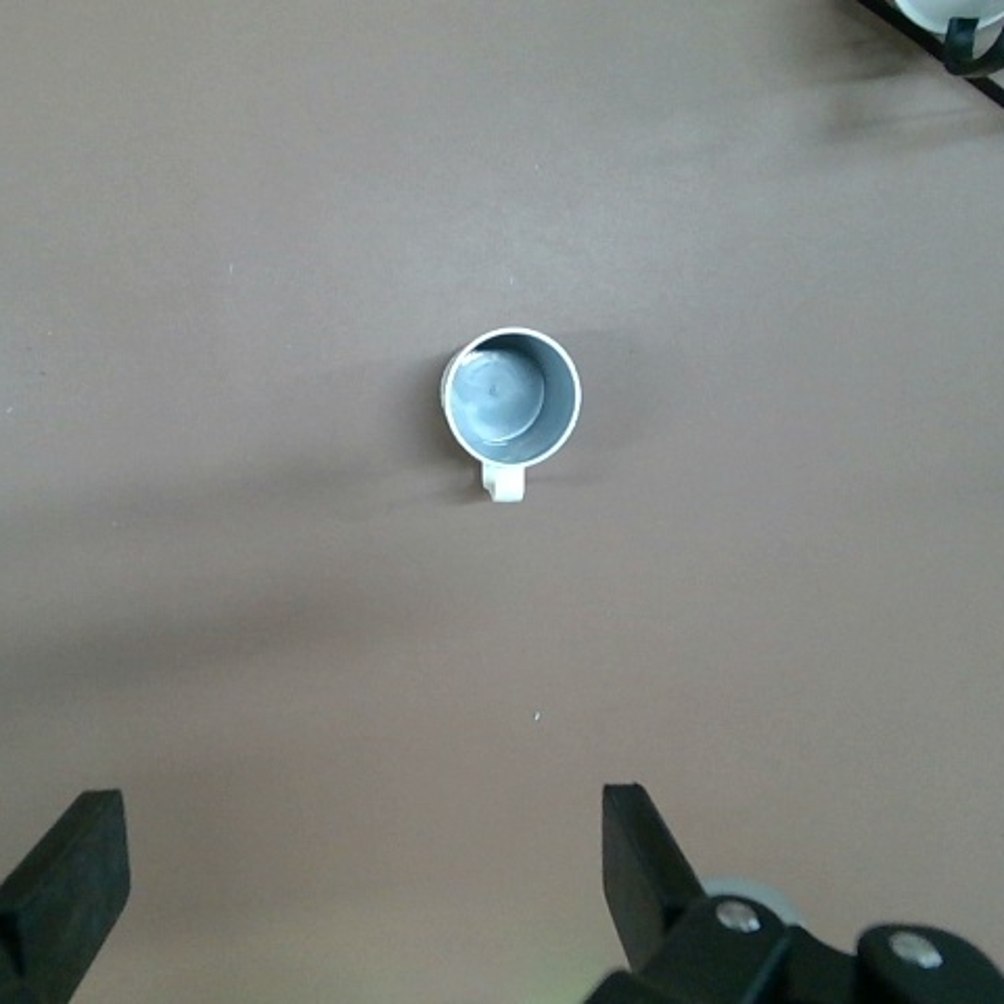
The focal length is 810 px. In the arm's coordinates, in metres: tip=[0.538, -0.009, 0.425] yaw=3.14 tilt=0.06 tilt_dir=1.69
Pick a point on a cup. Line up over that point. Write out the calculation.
Cup: pixel (511, 396)
Spot straight below the gripper: (396, 484)
Offset right in the picture ≈ 0.084 m
Offset up in the picture ≈ 0.063 m
Picture right, in the arm's axes = (cos(yaw), sin(yaw)) = (cos(3.14), sin(3.14)) = (-1.000, 0.002)
Picture up, in the arm's axes = (-sin(yaw), cos(yaw)) = (-0.002, -1.000)
Move = offset right · picture right + offset up · picture up = 0.084 · (-1.000, 0.002) + 0.063 · (-0.002, -1.000) = (-0.084, -0.063) m
Target = tip + move = (0.538, -0.009) + (-0.084, -0.063) = (0.454, -0.072) m
Distance to move = √((-0.084)² + (-0.063)²) = 0.105 m
Lined up before the move (within 0.02 m)? 0.105 ≥ 0.02, so no
